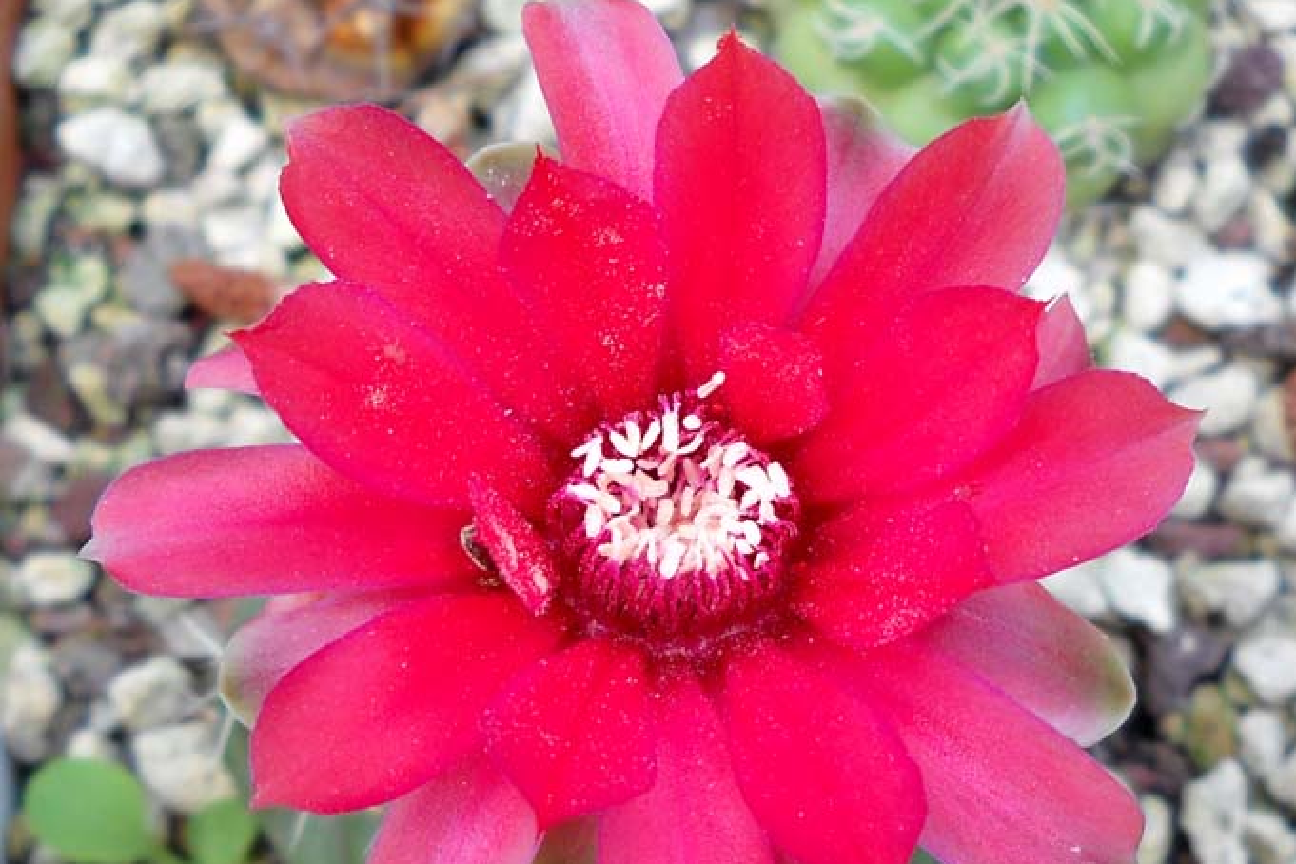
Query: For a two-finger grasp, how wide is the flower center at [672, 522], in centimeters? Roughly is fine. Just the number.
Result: 1
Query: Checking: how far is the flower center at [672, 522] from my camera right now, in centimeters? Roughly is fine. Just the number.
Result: 11
